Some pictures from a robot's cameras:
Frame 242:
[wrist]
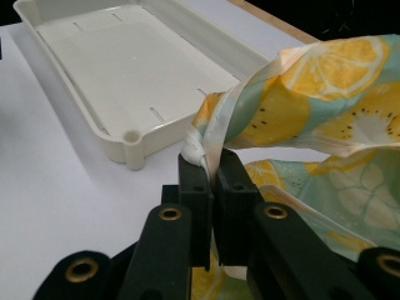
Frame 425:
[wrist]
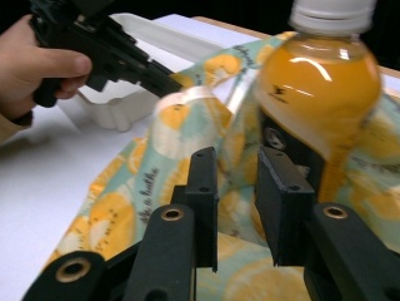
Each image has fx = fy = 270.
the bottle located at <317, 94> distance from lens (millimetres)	113
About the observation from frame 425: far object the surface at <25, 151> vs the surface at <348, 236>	surface at <25, 151>
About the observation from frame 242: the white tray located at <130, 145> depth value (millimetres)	212
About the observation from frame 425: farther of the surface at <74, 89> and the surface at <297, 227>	surface at <74, 89>
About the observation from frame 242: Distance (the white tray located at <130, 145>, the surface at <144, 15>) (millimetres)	308
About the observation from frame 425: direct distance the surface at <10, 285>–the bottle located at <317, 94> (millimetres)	238
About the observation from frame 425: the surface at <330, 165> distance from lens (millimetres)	138
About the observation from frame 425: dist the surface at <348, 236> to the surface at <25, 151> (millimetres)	343
